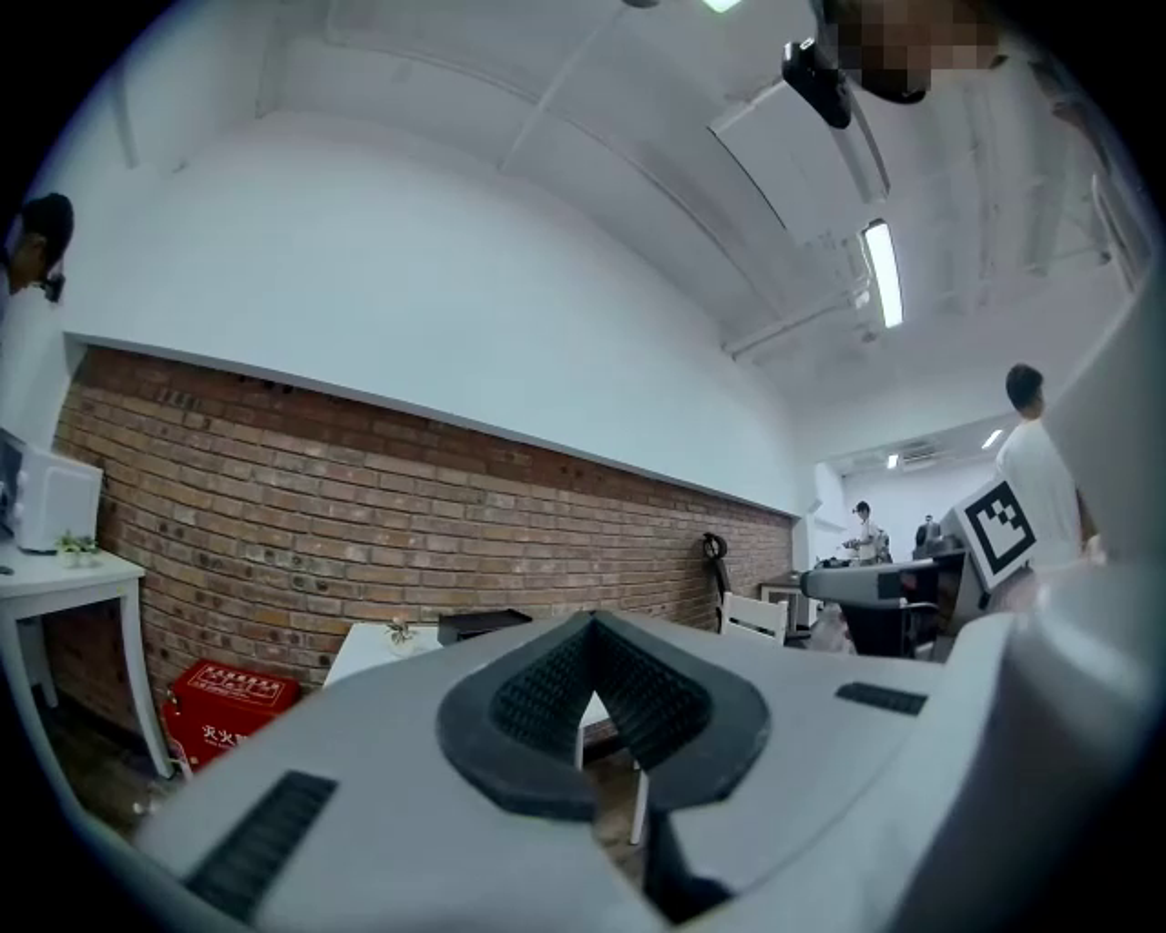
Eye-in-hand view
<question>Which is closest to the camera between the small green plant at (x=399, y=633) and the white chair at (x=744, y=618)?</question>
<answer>the small green plant</answer>
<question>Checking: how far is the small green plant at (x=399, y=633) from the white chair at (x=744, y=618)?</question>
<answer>48.8 inches</answer>
